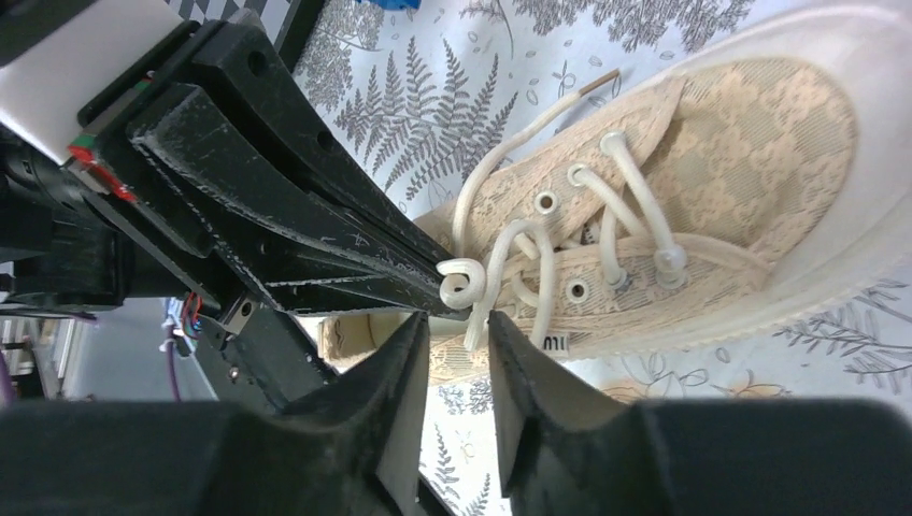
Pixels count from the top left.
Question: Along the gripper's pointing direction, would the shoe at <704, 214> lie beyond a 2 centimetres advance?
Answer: yes

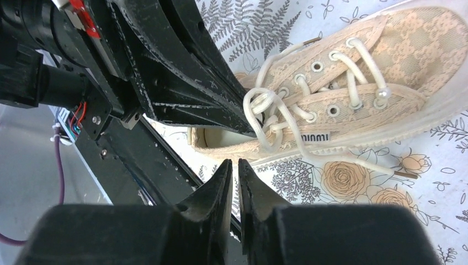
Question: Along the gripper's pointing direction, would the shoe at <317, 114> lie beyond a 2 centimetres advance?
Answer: yes

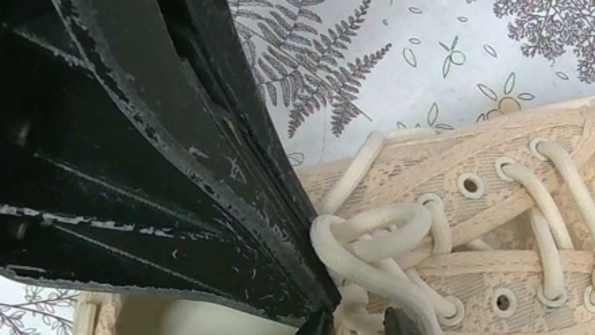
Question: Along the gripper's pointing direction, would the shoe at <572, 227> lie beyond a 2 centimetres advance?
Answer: yes

